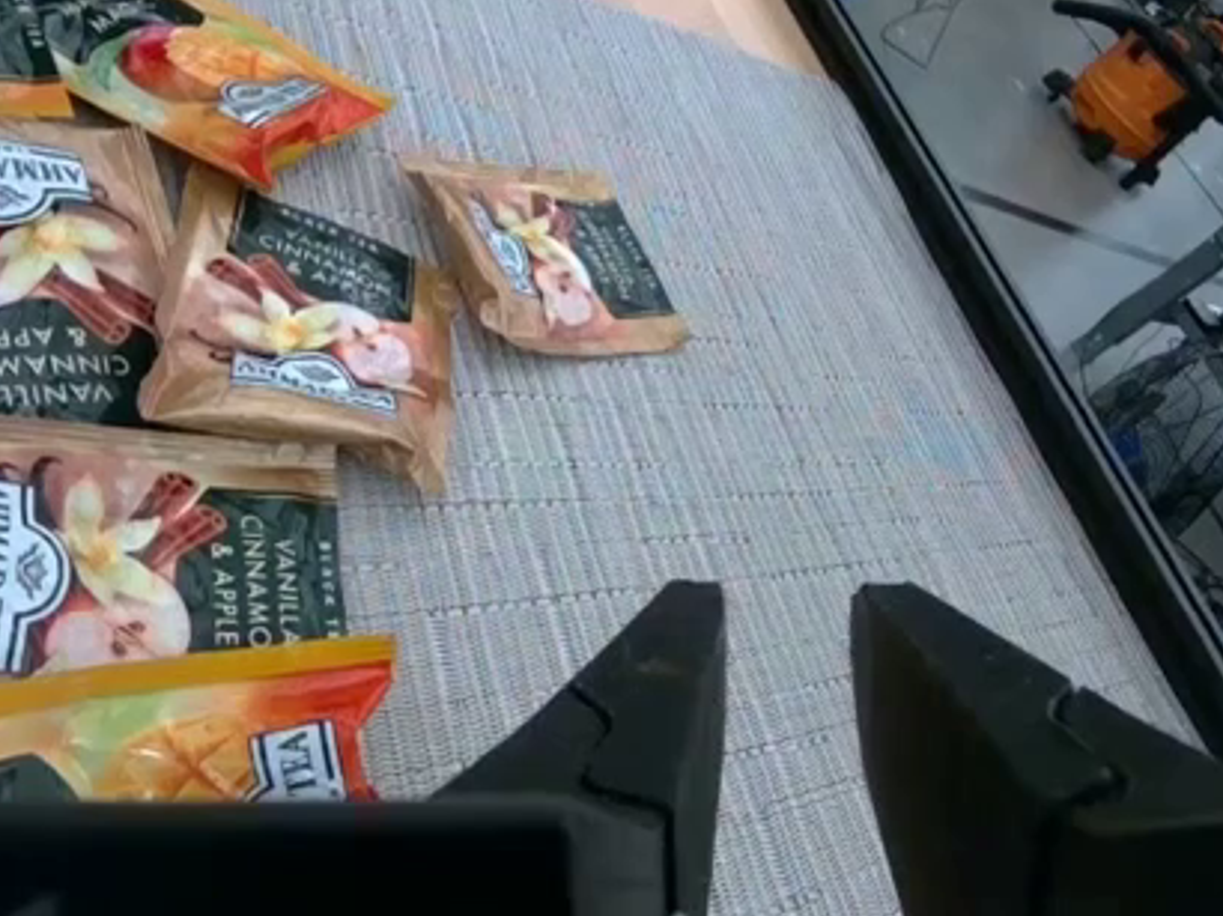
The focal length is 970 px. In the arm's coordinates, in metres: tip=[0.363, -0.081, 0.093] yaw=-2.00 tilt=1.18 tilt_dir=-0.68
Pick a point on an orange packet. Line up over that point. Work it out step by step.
Orange packet: at (174, 61)
Spot straight below the gripper: (456, 868)
Gap right in the image ≈ -0.108 m
Gap up in the image ≈ 0.161 m
Image right, in the arm's axes = (cos(yaw), sin(yaw)) = (cos(-2.00), sin(-2.00)) = (-0.416, -0.909)
Image up, in the arm's axes = (-sin(yaw), cos(yaw)) = (0.909, -0.416)
Move = gap right × image right + gap up × image up = -0.108 × (-0.416, -0.909) + 0.161 × (0.909, -0.416) = (0.191, 0.031) m
Target = tip + move = (0.363, -0.081) + (0.191, 0.031) = (0.554, -0.050) m
Distance to move = √(0.191² + 0.031²) = 0.193 m
Lined up before the move (within 0.02 m)? 0.193 ≥ 0.02, so no
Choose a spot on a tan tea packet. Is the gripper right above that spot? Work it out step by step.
Tan tea packet: at (308, 311)
Spot straight below the gripper: (456, 868)
Gap right in the image ≈ -0.059 m
Gap up in the image ≈ 0.105 m
Image right, in the arm's axes = (cos(yaw), sin(yaw)) = (cos(-2.00), sin(-2.00)) = (-0.416, -0.909)
Image up, in the arm's axes = (-sin(yaw), cos(yaw)) = (0.909, -0.416)
Move = gap right × image right + gap up × image up = -0.059 × (-0.416, -0.909) + 0.105 × (0.909, -0.416) = (0.120, 0.010) m
Target = tip + move = (0.363, -0.081) + (0.120, 0.010) = (0.483, -0.071) m
Distance to move = √(0.120² + 0.010²) = 0.120 m
Lined up (within 0.02 m)? 0.120 ≥ 0.02, so no
